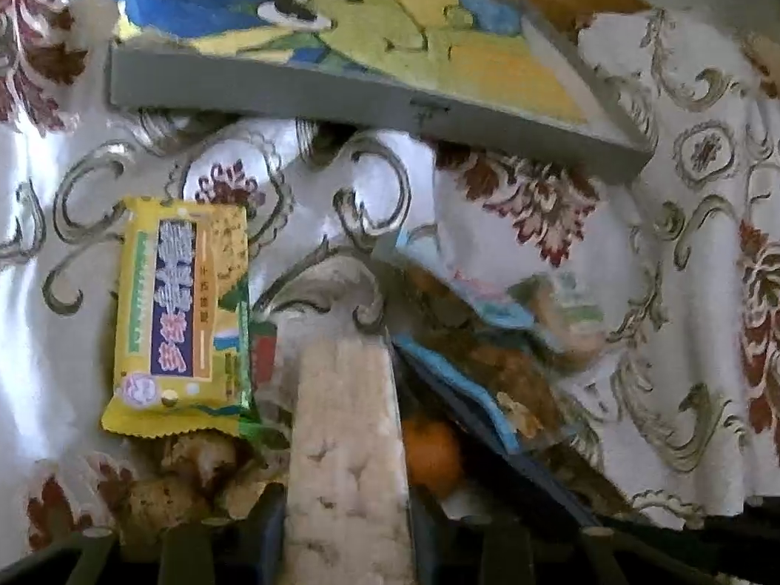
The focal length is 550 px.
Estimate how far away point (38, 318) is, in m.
0.193
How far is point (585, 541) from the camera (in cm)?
9.0
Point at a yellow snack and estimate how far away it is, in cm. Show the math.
Position in the image: (184, 360)
Opposite edges: (117, 314), (248, 326)
Apparent size = sqrt((248 - 117)^2 + (326 - 314)^2) = 132 px
Actual size: about 5.1 cm
Distance from the camera = focal length * actual size / apparent size = 550 * 5.1 / 132 = 21.2 cm
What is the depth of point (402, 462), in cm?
15.3
